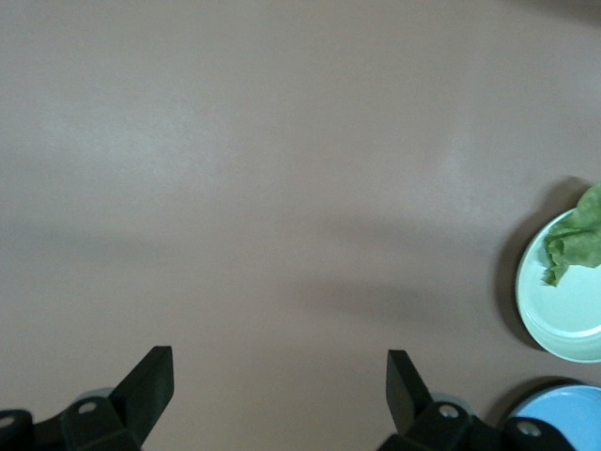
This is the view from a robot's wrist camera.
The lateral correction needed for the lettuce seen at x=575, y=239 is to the right.
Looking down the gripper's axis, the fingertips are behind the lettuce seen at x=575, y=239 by 27.1cm.
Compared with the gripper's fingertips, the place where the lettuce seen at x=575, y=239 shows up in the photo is higher.
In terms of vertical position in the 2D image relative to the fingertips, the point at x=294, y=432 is further down.
